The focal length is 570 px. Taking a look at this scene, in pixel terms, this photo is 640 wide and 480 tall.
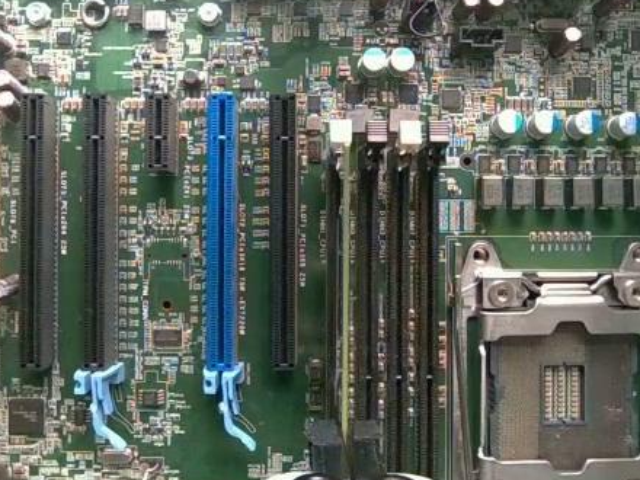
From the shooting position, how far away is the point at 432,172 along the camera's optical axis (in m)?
0.194

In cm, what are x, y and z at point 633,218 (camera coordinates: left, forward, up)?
(-11.1, 20.2, 0.8)

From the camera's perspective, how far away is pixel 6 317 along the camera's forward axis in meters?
0.195

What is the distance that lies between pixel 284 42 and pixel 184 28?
0.035 metres

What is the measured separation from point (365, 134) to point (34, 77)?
116mm

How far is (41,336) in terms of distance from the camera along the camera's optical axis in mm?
188

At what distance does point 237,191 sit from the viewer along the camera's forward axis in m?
0.197

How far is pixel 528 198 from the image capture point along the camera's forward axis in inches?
7.68

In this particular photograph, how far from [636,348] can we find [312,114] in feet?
0.456

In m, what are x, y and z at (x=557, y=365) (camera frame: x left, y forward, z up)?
(-0.082, 0.199, -0.043)

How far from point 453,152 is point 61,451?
0.170 metres

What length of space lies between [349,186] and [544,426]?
4.20 inches

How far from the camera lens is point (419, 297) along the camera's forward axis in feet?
0.648

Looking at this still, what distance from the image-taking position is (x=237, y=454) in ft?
0.652

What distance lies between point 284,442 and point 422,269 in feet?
0.250

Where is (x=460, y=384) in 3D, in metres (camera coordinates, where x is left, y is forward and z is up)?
(-0.048, 0.197, -0.049)

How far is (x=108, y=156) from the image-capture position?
0.628 ft

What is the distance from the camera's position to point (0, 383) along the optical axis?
19.6 centimetres
